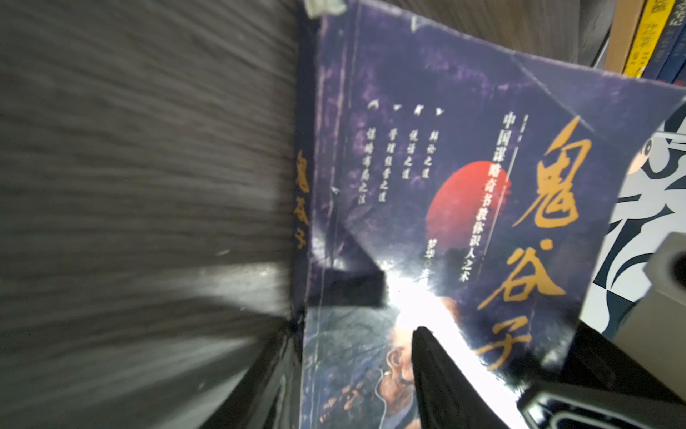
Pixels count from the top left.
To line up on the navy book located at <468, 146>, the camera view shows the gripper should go up.
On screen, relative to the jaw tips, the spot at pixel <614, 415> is lower.
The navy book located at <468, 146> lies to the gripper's right.
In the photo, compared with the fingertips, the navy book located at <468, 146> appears higher.
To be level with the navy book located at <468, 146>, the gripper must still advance 18 mm.
